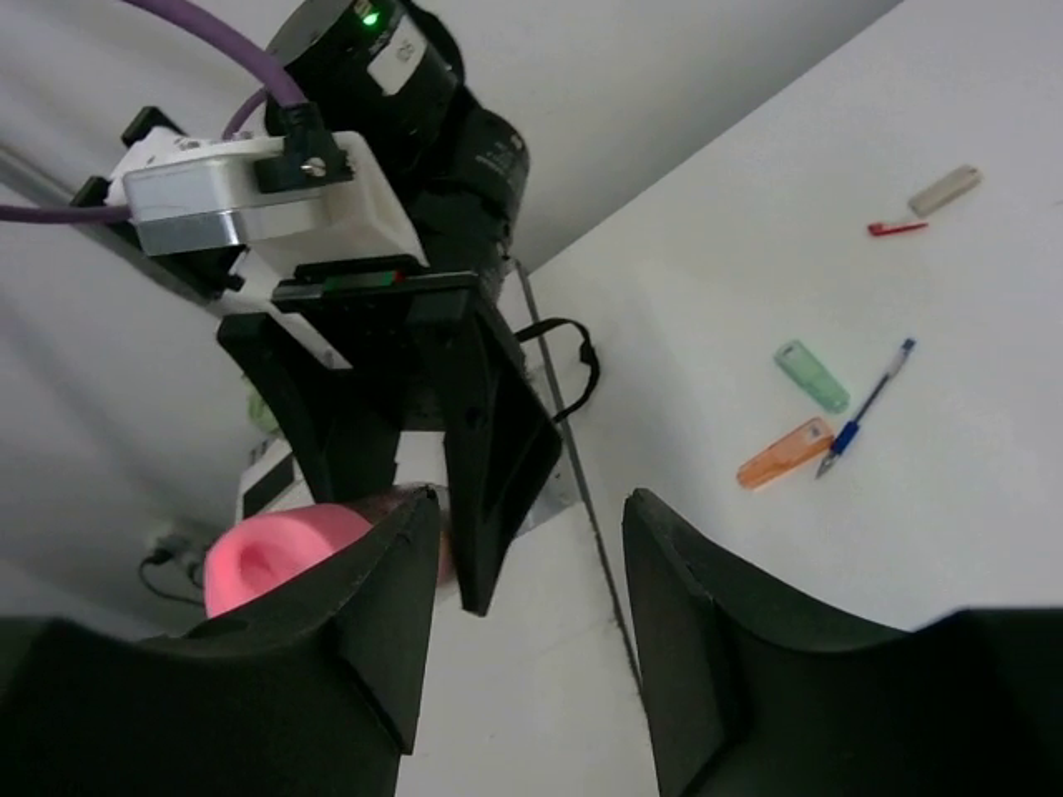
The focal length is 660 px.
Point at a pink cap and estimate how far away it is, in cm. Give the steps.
Position in the image: (274, 557)
Endpoints: (205, 581), (349, 509)
Span in pixels = sqrt((349 - 205)^2 + (581 - 509)^2) = 161 px
Real span ≈ 4.2 cm
Depth = focal length * real span / span in pixels = 660 * 4.2 / 161 = 17.2 cm
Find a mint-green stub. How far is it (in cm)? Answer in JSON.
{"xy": [811, 376], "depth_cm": 56.1}
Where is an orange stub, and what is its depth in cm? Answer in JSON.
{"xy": [784, 452], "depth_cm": 54.0}
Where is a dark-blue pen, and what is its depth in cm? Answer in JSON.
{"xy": [867, 407], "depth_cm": 52.6}
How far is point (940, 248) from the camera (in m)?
0.56
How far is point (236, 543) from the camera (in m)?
0.16
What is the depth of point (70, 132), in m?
0.74
